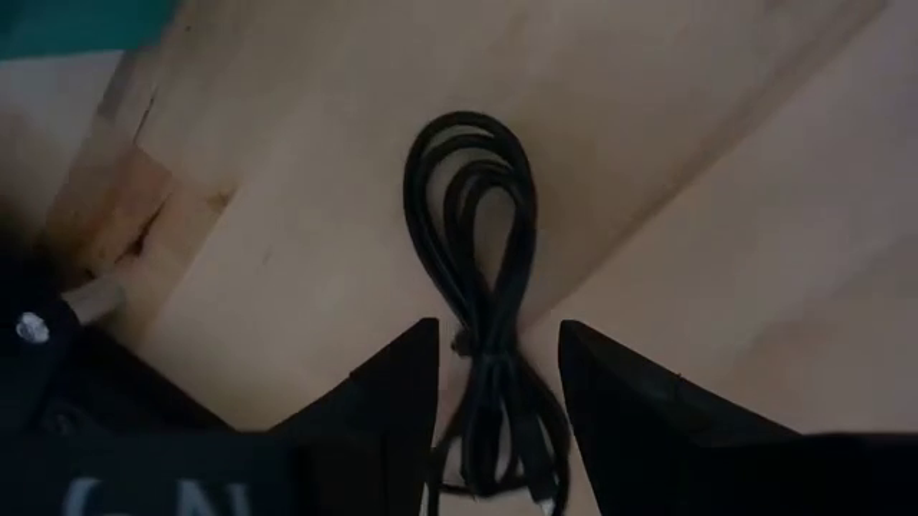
Input: Left or right: which way must the jaws travel to line up with the teal tray at [49, 27]?
Output: left
Input: Based on the hand-eye camera, up or down to aim at the teal tray at [49, 27]?
Output: up
